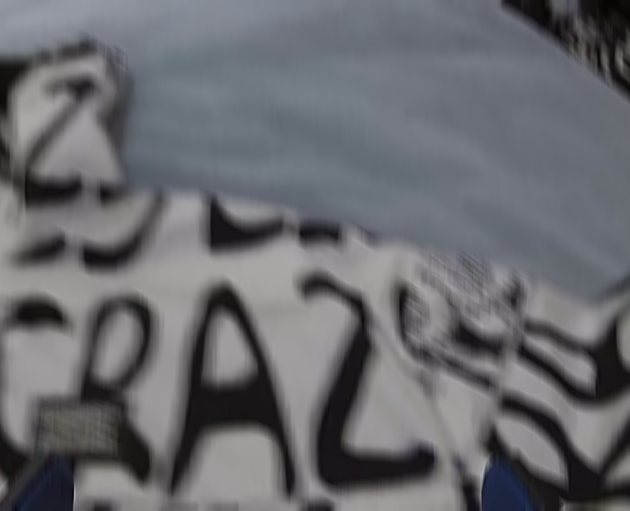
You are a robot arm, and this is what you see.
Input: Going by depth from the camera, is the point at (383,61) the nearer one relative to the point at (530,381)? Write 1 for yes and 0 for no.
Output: 0
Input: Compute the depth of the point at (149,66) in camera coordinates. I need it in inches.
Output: Roughly 16.6 inches.
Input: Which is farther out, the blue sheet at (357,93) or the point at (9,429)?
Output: The blue sheet at (357,93), I'd say.
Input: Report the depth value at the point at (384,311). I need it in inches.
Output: About 9.1 inches.
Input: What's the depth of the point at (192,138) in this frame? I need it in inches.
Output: 13.2 inches from the camera.
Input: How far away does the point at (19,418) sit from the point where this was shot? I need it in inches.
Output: The depth is 7.4 inches.
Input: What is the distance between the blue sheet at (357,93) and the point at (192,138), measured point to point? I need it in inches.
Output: The distance is about 5.2 inches.
